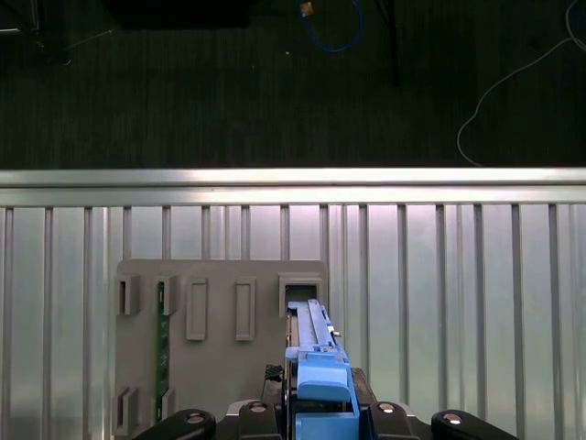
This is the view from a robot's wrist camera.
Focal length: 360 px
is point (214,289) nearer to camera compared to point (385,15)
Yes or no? Yes
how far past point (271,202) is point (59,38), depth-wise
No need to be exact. Approx. 83 centimetres
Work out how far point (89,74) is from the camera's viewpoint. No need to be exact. Approx. 119 centimetres
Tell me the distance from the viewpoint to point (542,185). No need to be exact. Approx. 37 centimetres
